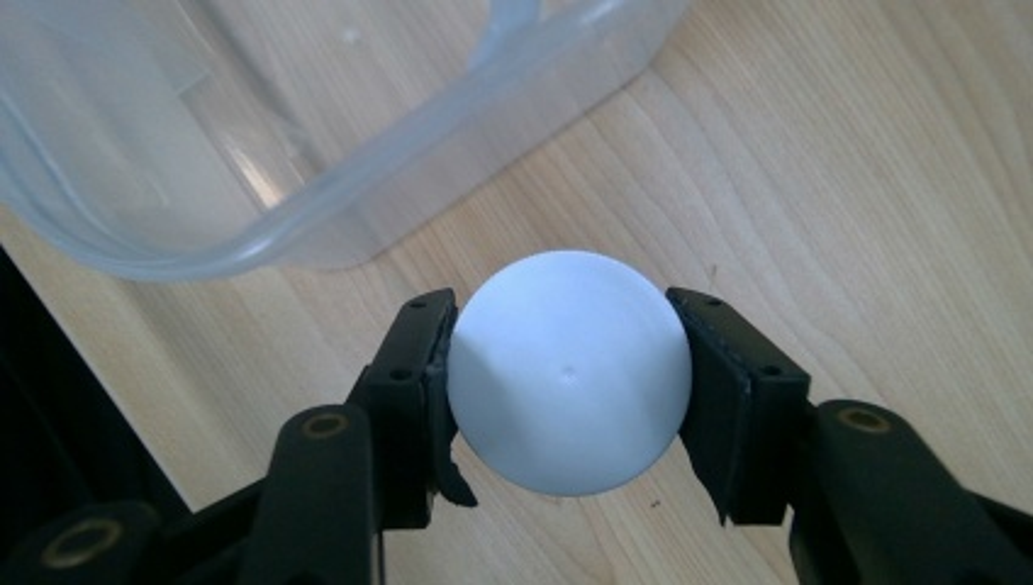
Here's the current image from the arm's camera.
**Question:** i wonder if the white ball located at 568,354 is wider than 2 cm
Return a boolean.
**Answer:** true

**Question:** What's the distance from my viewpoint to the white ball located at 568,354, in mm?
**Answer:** It's roughly 80 mm from the lens.

